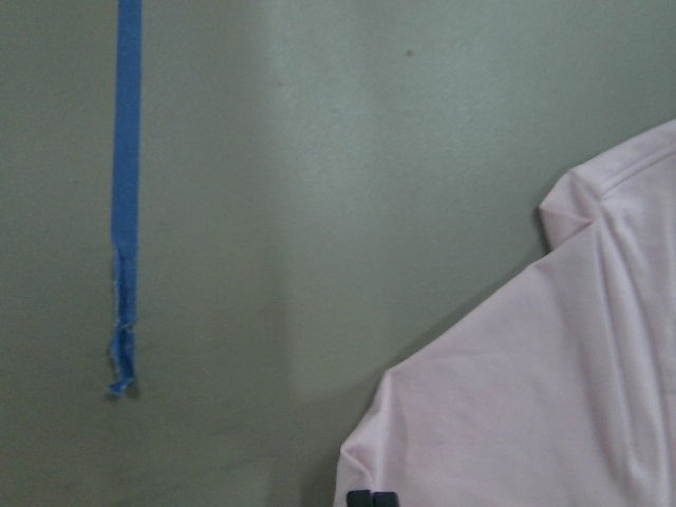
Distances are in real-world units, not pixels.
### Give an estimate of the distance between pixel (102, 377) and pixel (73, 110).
Roughly 10.6 cm in a straight line.

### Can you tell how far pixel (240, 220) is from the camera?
19.7 cm.

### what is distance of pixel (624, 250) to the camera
Depth: 21.9 cm.

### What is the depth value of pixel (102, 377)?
It's 17.8 cm away.

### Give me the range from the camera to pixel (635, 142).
That's 23.1 cm.

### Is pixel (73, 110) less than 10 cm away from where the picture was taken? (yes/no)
No.

